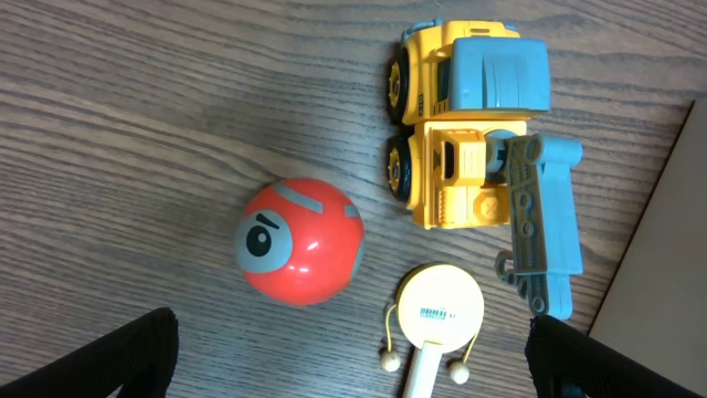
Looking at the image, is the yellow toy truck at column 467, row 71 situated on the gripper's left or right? right
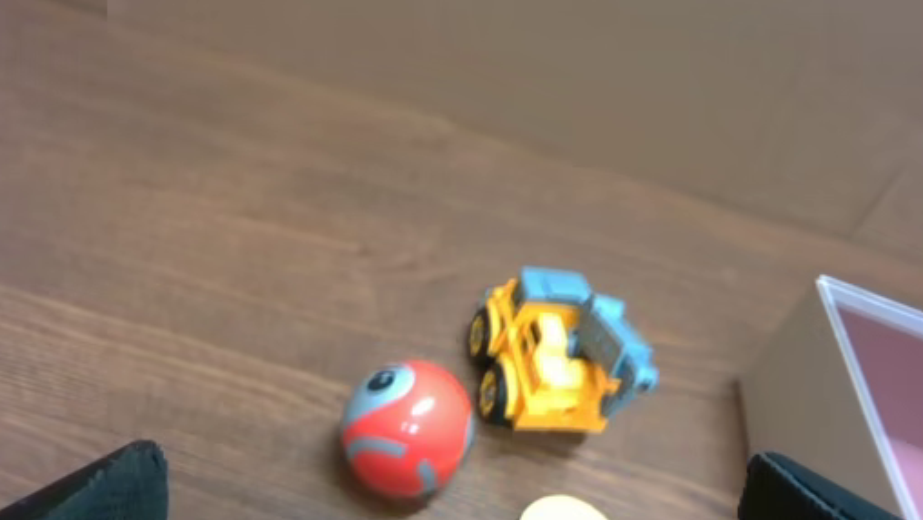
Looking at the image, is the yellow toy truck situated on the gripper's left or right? right
